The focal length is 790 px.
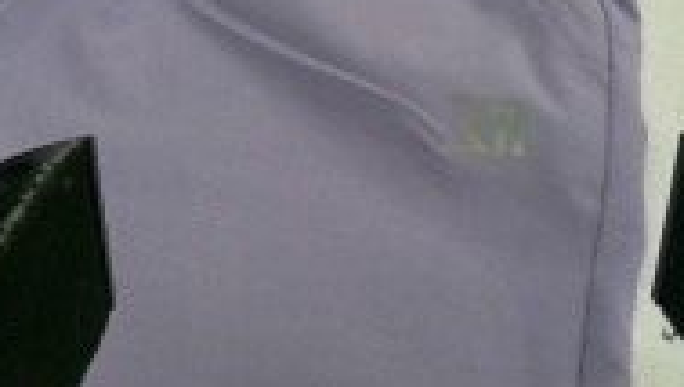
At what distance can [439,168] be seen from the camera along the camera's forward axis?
20.9cm

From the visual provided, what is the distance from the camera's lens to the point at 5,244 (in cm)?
8.0

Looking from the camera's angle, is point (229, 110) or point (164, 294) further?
point (229, 110)

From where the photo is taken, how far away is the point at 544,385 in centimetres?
16.6

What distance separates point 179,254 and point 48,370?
0.10 meters

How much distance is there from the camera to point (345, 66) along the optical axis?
0.774ft

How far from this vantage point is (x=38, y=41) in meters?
0.25

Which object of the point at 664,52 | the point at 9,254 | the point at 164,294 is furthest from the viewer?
the point at 664,52

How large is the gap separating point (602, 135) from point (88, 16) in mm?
164

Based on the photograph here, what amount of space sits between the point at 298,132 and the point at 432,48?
0.05 metres

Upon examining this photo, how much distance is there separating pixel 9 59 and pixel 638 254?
0.627 ft

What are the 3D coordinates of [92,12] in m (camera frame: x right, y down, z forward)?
(-0.082, -0.059, 0.258)

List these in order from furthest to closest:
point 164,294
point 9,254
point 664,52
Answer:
point 664,52, point 164,294, point 9,254

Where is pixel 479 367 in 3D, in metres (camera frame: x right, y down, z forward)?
(0.030, 0.037, 0.169)

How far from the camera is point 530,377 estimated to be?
0.17m

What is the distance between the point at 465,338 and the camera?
0.17 m

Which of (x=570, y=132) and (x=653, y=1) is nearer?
(x=570, y=132)

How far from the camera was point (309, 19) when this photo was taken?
0.827ft

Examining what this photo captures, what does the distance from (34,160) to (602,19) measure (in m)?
0.20

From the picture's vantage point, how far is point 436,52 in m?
0.24

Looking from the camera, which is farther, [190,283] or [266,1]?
[266,1]

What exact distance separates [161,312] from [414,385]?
61 mm

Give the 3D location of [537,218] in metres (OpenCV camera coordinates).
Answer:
(0.048, 0.006, 0.196)
